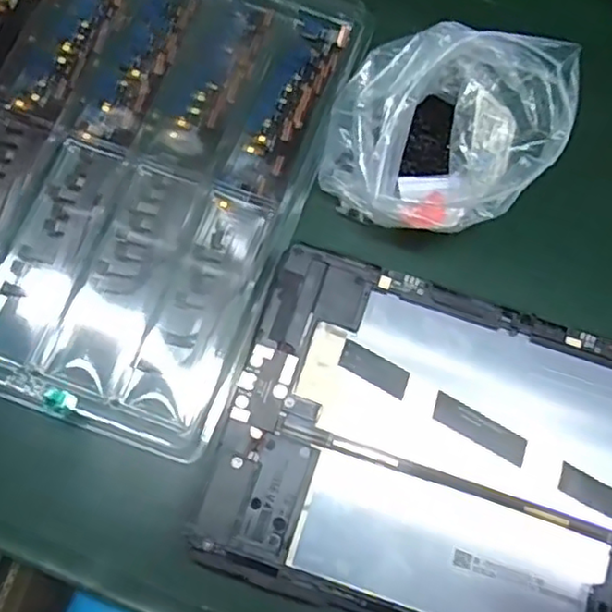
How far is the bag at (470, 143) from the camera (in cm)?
33.0
